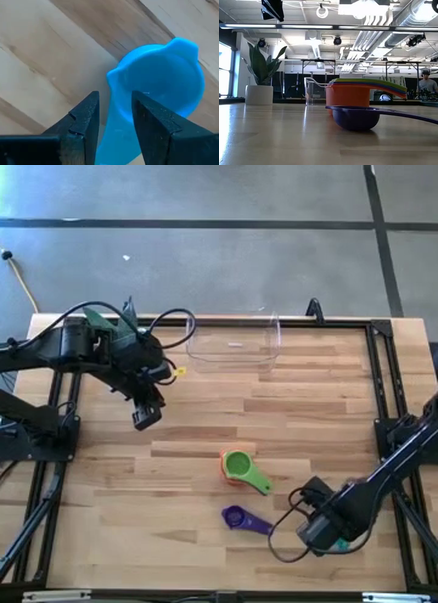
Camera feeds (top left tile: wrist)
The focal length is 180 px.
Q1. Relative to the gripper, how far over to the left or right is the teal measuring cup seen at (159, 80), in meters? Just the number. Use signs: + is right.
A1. 0.033

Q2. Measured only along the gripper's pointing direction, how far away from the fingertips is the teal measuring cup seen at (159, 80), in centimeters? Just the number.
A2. 2.3

